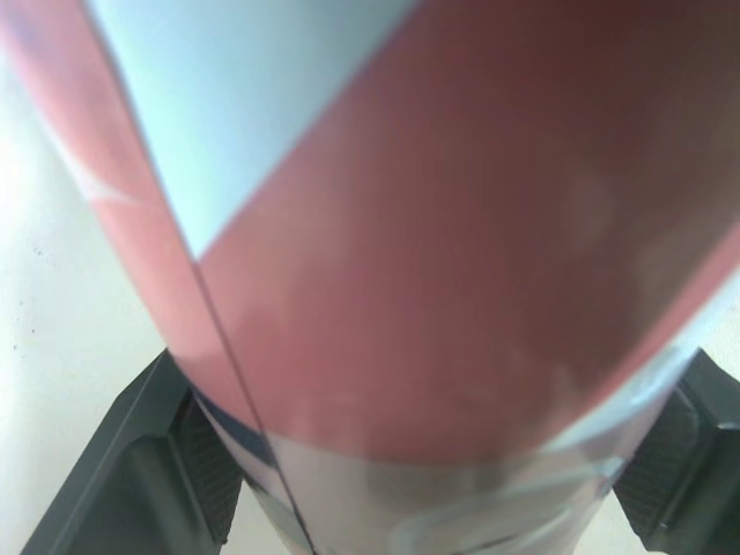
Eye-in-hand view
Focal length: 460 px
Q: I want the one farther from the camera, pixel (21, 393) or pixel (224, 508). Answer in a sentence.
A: That would be pixel (21, 393).
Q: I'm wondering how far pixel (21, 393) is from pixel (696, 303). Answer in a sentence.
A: I get 16.2 cm.
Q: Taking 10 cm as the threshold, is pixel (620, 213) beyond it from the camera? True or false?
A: False.
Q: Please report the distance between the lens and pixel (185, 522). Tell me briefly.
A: Maybe 6.4 cm.
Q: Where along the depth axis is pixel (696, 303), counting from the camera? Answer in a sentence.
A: It's about 6.6 cm away.
